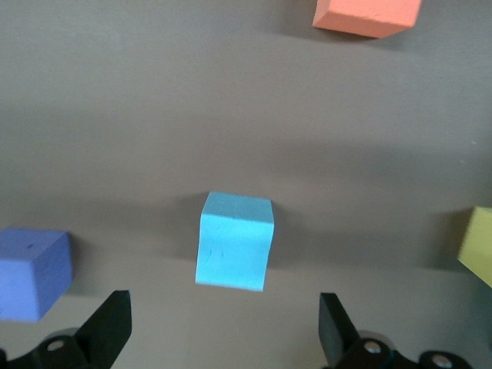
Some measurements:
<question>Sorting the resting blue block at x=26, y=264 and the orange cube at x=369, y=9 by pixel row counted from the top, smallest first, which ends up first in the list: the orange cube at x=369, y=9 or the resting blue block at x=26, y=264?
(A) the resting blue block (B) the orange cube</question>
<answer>(B)</answer>
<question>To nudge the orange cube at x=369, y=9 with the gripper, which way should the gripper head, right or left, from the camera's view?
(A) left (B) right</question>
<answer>(B)</answer>
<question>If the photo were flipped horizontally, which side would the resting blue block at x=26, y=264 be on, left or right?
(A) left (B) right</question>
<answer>(B)</answer>
